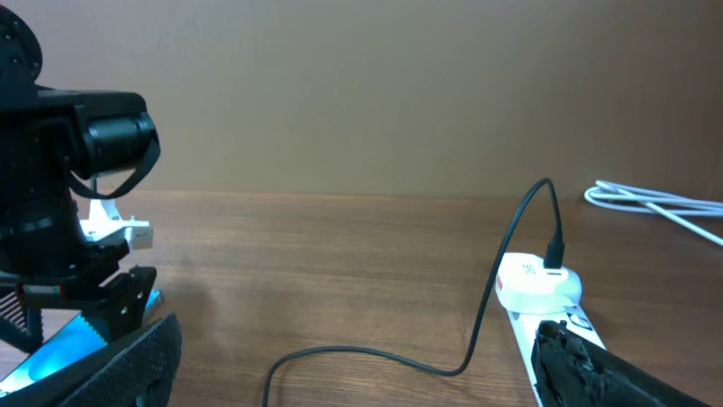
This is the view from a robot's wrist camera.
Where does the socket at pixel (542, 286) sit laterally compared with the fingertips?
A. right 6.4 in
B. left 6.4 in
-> A. right 6.4 in
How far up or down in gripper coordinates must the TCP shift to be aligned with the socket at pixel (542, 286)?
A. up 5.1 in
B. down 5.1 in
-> B. down 5.1 in
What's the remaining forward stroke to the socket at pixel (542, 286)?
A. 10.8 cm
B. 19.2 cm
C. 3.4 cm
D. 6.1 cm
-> B. 19.2 cm
